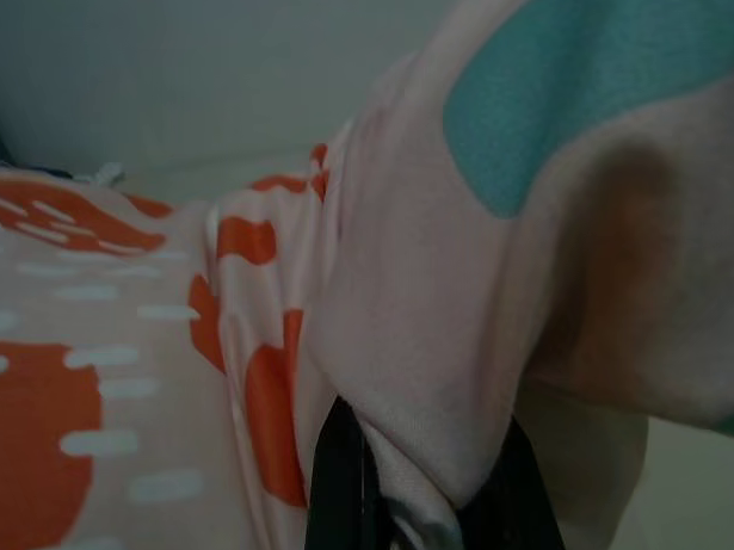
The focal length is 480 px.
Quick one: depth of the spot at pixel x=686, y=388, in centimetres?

6.3 centimetres

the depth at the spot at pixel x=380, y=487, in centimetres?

6.8 centimetres

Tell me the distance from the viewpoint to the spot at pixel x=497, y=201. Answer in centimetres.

6.0 centimetres

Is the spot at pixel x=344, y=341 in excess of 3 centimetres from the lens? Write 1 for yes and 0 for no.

1

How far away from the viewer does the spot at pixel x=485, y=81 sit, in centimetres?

6.3 centimetres

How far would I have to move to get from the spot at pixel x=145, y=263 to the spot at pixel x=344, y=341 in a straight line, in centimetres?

11.1 centimetres

